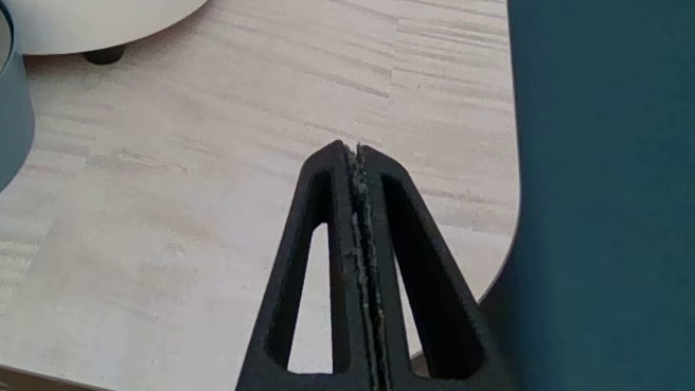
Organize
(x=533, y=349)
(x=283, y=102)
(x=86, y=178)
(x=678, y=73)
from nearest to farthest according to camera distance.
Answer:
(x=86, y=178) → (x=283, y=102) → (x=533, y=349) → (x=678, y=73)

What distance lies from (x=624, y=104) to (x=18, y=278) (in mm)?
821

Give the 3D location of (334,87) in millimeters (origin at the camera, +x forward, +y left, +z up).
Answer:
(367, 8, 57)

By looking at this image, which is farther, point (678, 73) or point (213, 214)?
point (678, 73)

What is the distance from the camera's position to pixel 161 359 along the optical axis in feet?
0.817

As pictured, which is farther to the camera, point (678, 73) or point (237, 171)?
point (678, 73)

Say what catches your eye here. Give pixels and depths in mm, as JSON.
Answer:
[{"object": "bench", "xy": [653, 139], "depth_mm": 873}]

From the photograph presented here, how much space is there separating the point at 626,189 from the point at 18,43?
70.1 centimetres

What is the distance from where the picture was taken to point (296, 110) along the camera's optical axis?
0.350 meters

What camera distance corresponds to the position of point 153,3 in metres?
0.333

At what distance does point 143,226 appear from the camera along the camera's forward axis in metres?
0.284

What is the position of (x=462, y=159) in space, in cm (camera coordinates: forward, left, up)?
(35.5, -5.7, 1.8)

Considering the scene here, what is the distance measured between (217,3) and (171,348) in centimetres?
21.9

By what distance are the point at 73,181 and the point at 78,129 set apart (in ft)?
0.102

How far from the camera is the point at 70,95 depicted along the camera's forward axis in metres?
0.322

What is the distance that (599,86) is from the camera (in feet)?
3.029

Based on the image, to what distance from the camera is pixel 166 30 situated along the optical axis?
0.370 meters

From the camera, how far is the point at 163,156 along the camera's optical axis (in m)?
0.311
